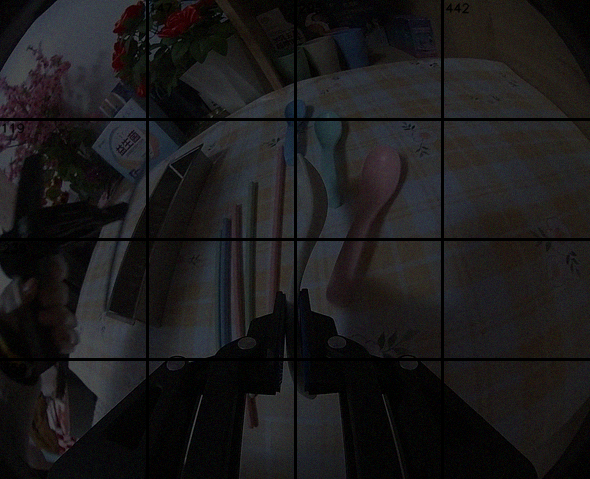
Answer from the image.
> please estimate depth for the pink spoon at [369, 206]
6.9 inches
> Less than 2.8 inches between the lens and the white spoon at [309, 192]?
no
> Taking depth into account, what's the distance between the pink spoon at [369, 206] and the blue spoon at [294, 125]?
6.7 inches
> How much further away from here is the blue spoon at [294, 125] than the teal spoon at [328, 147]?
2.0 inches
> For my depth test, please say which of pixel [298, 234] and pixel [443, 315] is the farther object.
pixel [298, 234]
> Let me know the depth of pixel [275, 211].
9.0 inches
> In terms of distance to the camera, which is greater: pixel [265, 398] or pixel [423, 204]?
pixel [423, 204]
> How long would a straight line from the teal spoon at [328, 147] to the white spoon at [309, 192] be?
4.8 inches
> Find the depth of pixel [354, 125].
9.9 inches
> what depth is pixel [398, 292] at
5.6 inches
